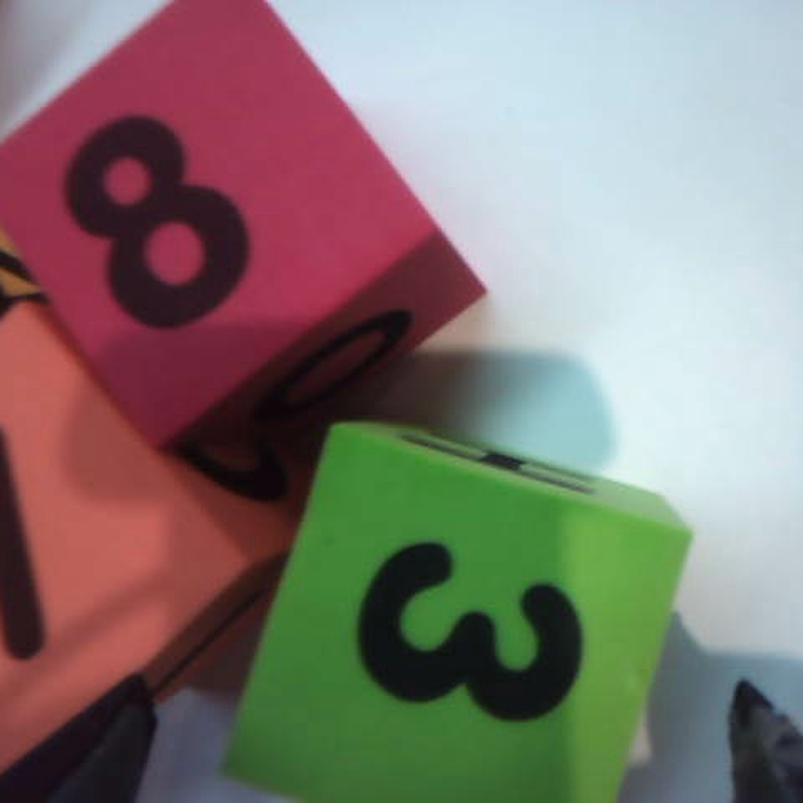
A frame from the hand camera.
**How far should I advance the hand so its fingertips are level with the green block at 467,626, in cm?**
Approx. 0.8 cm

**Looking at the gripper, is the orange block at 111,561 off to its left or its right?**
Left

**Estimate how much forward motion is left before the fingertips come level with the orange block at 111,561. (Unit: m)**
Approx. 0.016 m

